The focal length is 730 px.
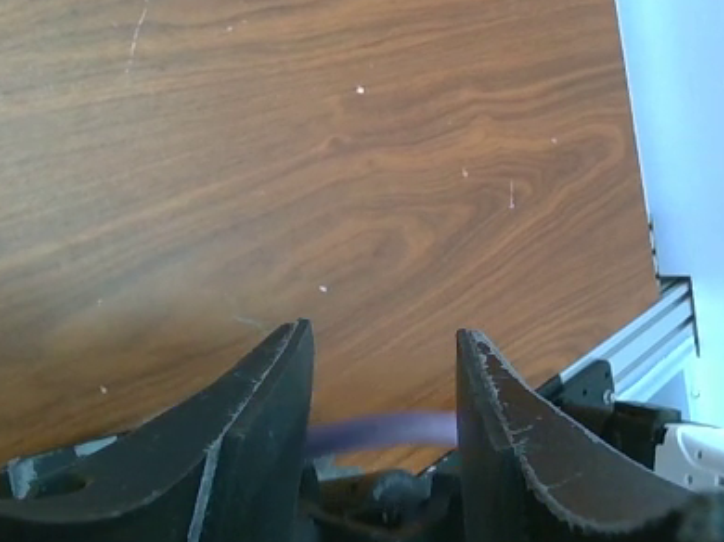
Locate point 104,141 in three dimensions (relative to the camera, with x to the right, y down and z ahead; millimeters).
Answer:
(-136, -69, 392)

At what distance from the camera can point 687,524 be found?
0.111ft

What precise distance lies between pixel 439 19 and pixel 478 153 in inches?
4.37

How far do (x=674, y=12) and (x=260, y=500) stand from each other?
779 millimetres

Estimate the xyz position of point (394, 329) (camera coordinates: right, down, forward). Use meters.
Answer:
(0.024, 0.042, 0.531)

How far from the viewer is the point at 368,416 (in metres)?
0.518

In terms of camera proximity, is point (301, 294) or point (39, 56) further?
point (301, 294)

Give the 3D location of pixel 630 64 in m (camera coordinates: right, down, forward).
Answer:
(0.287, -0.221, 0.740)

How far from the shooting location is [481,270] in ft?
1.943

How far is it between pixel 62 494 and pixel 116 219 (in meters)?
0.345

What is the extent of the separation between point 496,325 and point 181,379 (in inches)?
11.05

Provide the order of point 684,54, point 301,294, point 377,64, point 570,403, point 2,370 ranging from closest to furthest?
1. point 2,370
2. point 301,294
3. point 377,64
4. point 570,403
5. point 684,54

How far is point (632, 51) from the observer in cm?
73.9

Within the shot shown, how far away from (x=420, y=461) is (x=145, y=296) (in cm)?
25.3

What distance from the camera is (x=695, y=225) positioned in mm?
788

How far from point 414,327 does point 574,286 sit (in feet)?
0.701

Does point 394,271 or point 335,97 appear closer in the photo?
point 335,97

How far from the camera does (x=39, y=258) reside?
374mm

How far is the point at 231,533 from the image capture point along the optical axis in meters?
0.086

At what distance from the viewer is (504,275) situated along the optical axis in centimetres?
61.1

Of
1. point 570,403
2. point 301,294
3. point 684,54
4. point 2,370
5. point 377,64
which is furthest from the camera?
point 684,54

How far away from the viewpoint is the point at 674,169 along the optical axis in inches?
30.90

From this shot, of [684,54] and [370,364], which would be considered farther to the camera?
[684,54]
